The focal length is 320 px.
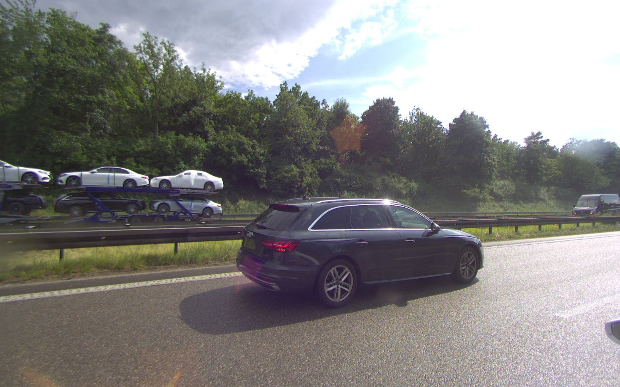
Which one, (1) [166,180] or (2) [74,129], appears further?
(2) [74,129]

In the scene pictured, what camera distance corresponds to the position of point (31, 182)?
59.3ft

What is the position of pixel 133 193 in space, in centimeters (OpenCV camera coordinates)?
(-1168, -12, 2072)

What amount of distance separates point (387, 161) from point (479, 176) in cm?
1512

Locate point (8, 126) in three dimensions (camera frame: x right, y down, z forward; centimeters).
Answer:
(-2417, -534, 2532)

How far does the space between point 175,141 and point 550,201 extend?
70.4 meters

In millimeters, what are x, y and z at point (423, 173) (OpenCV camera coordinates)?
(19205, -3804, 55182)

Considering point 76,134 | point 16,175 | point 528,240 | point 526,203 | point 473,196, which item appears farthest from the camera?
point 526,203

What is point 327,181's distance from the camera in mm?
41399

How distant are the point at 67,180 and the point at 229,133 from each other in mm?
17941

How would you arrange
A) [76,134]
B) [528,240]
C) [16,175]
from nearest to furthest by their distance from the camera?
[528,240]
[16,175]
[76,134]

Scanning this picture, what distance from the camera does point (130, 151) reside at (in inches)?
1187

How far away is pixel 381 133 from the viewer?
49659 mm

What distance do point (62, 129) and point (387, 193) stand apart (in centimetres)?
3810

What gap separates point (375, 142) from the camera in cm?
5036

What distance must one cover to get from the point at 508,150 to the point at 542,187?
34.9 ft

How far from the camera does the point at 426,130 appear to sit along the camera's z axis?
56.8 metres

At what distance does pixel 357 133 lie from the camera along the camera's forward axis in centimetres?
5893

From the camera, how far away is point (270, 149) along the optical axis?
41209 mm

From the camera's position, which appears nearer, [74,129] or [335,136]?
[74,129]

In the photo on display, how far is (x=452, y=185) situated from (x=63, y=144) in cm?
5117

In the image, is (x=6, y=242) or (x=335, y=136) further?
(x=335, y=136)

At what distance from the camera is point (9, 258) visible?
6.01 m
